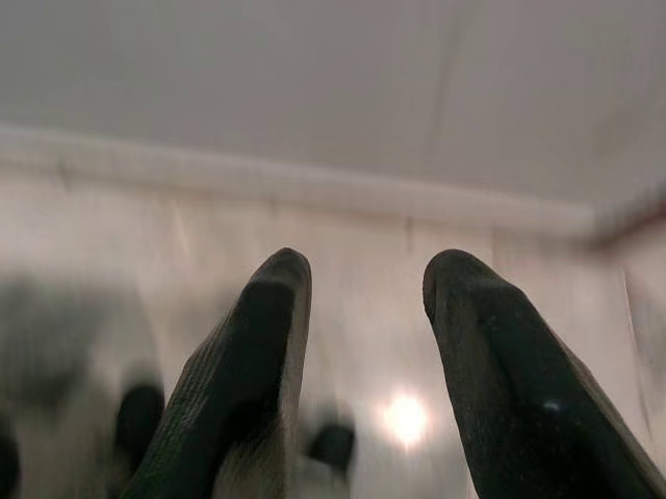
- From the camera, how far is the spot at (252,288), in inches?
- 2.9 inches
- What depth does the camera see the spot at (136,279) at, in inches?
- 27.6 inches
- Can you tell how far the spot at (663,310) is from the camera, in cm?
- 67.1 centimetres
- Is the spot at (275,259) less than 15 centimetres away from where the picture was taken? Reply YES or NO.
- YES
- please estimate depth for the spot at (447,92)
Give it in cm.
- 40.3 centimetres
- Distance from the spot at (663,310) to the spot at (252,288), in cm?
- 81.3 centimetres
